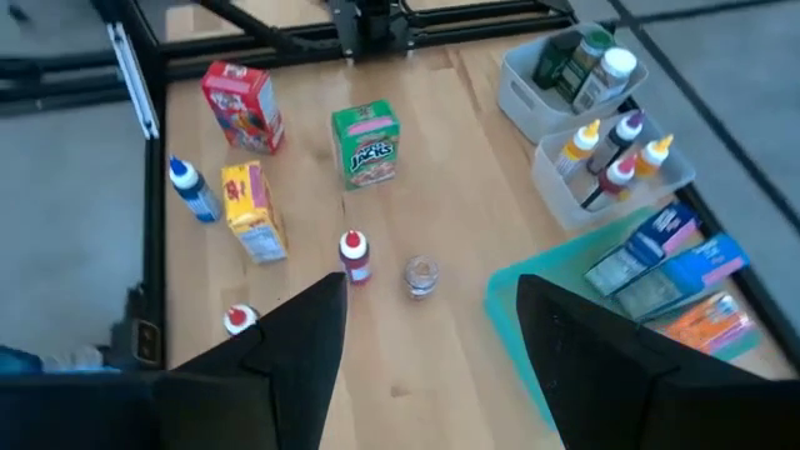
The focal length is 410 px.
<question>Is a small rightward camera yaw a good way to centre the yellow carton located at <251, 214>?
(A) yes (B) no</question>
<answer>B</answer>
<question>Looking at a transparency of this image from the side where it reads correctly, is the yellow carton located at <251, 214> to the left or right?
(A) left (B) right</question>
<answer>A</answer>
